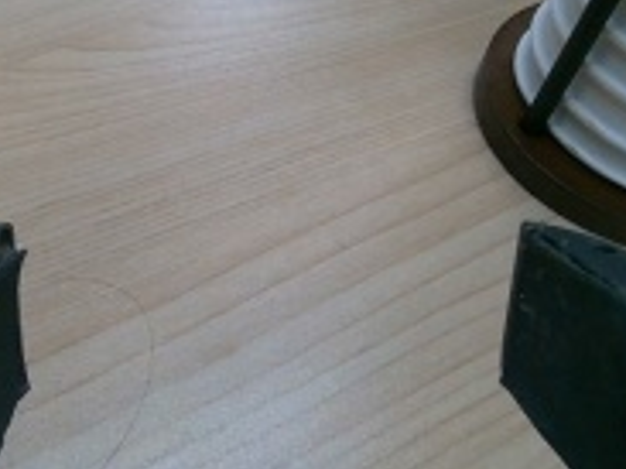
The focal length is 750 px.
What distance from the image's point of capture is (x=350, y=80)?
261mm

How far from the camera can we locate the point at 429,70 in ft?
0.89

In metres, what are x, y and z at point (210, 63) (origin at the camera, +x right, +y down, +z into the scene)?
(-0.036, -0.059, 0.254)

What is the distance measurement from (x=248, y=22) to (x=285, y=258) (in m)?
0.10

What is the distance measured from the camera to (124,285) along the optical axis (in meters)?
0.20

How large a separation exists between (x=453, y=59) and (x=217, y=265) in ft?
0.41

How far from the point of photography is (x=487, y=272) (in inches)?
8.82

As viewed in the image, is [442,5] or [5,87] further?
[442,5]

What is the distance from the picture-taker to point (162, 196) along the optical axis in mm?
218

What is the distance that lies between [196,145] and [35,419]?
9.9 cm

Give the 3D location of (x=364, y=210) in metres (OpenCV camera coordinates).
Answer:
(0.014, -0.007, 0.229)

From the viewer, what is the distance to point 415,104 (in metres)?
0.26

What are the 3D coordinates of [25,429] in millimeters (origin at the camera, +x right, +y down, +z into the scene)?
(-69, 47, 171)

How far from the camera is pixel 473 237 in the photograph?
230mm

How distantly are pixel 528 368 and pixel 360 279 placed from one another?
0.11 m

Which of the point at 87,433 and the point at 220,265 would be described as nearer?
the point at 87,433

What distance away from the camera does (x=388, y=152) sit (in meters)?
0.24

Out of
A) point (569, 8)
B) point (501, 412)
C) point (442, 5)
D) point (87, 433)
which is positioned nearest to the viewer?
point (87, 433)

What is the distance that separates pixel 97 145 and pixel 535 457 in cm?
15.0

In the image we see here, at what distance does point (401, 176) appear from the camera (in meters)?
0.24

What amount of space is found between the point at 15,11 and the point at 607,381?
236mm

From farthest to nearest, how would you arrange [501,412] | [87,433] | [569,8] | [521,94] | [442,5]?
1. [442,5]
2. [521,94]
3. [569,8]
4. [501,412]
5. [87,433]

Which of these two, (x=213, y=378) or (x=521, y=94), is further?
(x=521, y=94)
